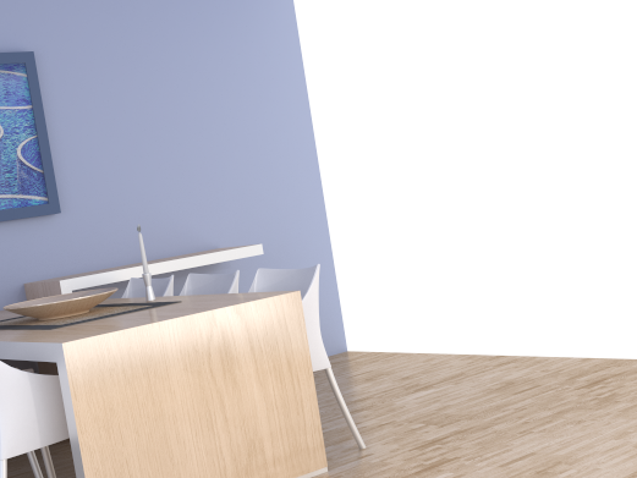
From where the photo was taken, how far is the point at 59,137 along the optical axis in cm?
614

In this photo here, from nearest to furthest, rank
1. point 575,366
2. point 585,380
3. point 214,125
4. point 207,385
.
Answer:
point 207,385 → point 585,380 → point 575,366 → point 214,125

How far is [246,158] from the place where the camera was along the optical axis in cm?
691

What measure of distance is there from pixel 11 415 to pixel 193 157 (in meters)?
3.26

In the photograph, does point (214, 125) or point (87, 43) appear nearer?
point (87, 43)

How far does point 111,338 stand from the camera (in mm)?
3682

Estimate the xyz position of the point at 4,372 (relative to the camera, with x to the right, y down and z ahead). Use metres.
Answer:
(-1.05, 0.45, 3.61)

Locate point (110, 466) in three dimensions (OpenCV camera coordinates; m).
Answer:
(-0.70, 0.77, 3.65)

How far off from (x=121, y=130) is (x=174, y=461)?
9.91 feet

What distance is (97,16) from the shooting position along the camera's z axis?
633cm

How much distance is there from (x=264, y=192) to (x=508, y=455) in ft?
10.9

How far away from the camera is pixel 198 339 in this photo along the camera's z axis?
12.8 feet

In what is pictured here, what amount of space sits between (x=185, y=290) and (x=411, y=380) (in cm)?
141

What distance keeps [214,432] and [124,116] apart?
9.73ft

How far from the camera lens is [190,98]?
6.69m

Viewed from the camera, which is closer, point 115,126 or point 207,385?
point 207,385

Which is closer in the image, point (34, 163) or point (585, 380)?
point (585, 380)

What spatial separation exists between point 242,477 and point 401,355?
9.67 feet

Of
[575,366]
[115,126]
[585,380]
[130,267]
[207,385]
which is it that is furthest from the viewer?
[115,126]

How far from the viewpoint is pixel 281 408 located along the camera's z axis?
13.4ft

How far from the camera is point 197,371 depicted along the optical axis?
153 inches

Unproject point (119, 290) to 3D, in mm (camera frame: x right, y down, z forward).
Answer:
(-1161, 300, 6305)

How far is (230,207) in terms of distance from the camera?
6.82 m
